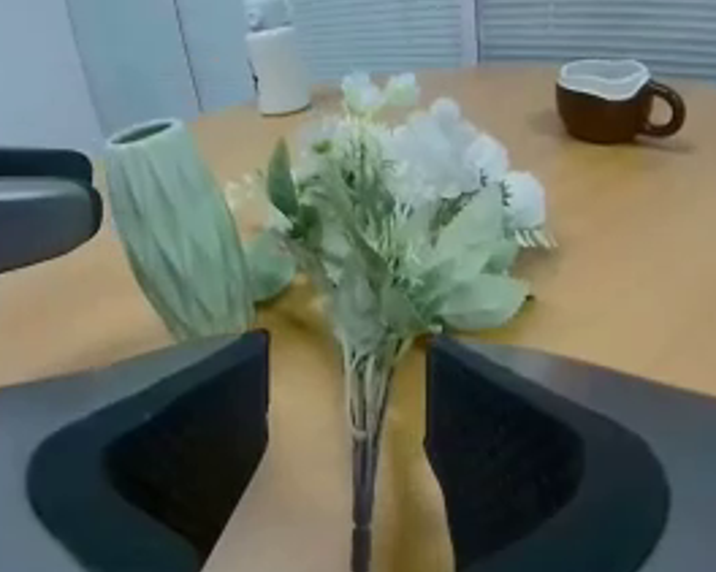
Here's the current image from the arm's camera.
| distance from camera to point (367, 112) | 22.6 cm. |
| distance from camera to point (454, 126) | 19.3 cm. |
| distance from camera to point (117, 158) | 14.9 cm. |
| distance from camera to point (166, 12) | 114.9 cm. |
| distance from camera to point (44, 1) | 143.9 cm. |
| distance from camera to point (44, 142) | 181.9 cm. |
